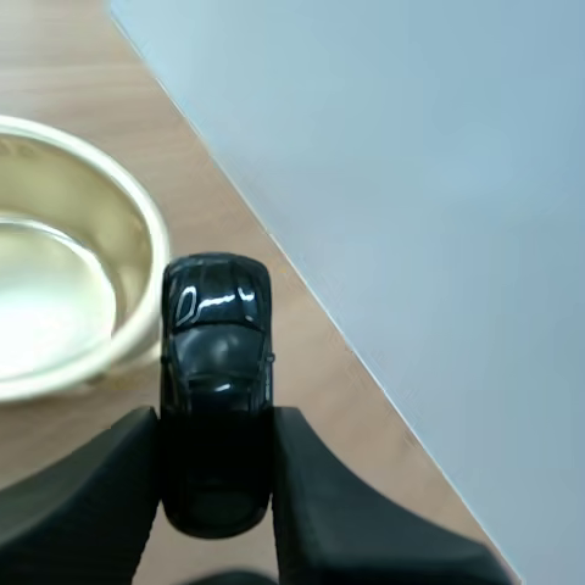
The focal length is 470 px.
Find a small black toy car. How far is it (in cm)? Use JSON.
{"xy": [216, 390], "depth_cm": 10.4}
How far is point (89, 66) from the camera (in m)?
0.43
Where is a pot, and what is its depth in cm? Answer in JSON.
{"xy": [0, 250], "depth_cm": 28.8}
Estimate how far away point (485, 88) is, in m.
0.24
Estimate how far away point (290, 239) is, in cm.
39.1
